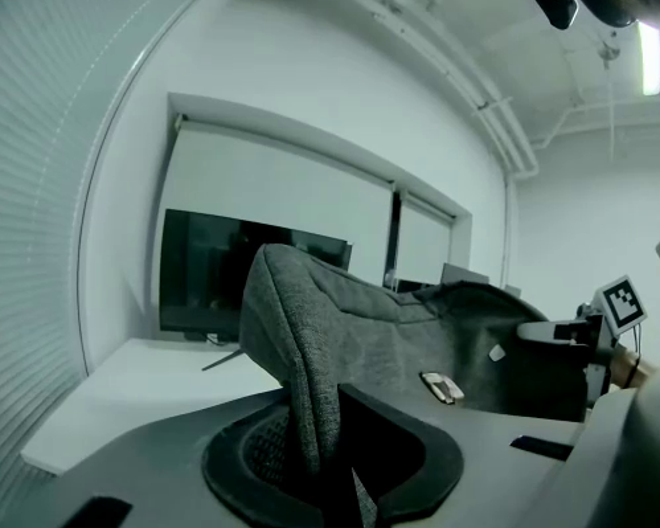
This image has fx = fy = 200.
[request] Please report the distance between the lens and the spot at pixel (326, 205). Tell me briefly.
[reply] The spot at pixel (326, 205) sits about 107.2cm away.
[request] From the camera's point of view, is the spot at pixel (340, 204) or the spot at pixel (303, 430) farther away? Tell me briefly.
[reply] It's the spot at pixel (340, 204).
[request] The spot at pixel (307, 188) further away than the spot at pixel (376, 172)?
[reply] no
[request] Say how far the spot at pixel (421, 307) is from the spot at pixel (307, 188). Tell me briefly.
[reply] My estimate is 91.0cm.
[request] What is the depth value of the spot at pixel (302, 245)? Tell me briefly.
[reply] About 65.0cm from the camera.
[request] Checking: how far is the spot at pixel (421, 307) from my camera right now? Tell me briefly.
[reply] Roughly 28.0cm.
